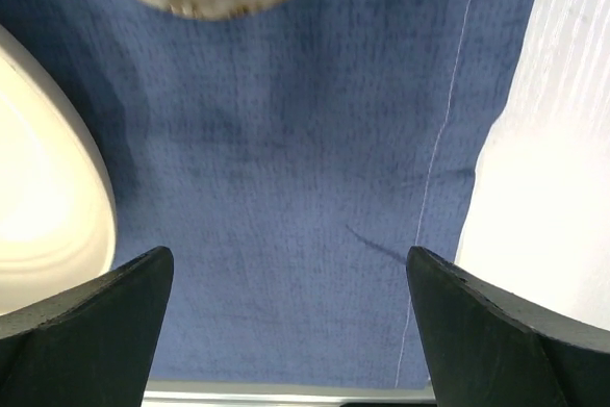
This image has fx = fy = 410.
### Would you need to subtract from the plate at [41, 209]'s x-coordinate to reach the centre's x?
no

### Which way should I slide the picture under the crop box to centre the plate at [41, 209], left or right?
right

